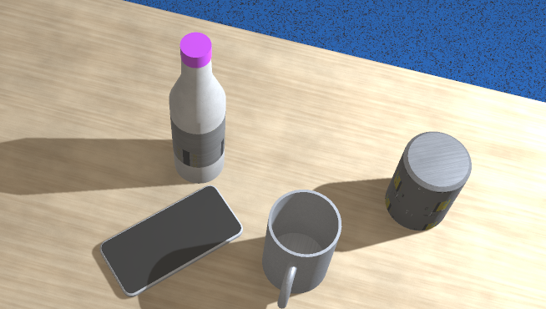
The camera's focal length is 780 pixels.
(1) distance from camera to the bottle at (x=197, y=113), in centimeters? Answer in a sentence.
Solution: Along the camera's viewing axis, the bottle at (x=197, y=113) is 80 centimetres out.
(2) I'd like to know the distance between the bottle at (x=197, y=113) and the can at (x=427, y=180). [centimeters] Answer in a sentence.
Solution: A straight line from the bottle at (x=197, y=113) to the can at (x=427, y=180) would be 25 centimetres long.
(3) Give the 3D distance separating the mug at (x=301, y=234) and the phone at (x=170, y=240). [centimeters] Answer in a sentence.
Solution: A string stretched from the mug at (x=301, y=234) to the phone at (x=170, y=240) would measure 15 centimetres.
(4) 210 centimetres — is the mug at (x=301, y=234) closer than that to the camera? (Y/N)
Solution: Y
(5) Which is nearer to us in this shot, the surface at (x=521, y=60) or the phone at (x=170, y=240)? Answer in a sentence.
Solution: When the surface at (x=521, y=60) and the phone at (x=170, y=240) are compared by distance to the camera, the closer is the phone at (x=170, y=240).
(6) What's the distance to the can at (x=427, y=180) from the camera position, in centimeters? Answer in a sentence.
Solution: The camera is separated from the can at (x=427, y=180) by 82 centimetres.
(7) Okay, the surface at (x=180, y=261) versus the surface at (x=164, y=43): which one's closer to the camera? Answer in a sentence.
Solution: Weighing the surface at (x=180, y=261) against the surface at (x=164, y=43) for camera distance, the nearer is the surface at (x=180, y=261).
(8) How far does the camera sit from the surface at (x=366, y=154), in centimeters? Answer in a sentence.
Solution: Along the camera's viewing axis, the surface at (x=366, y=154) is 96 centimetres out.
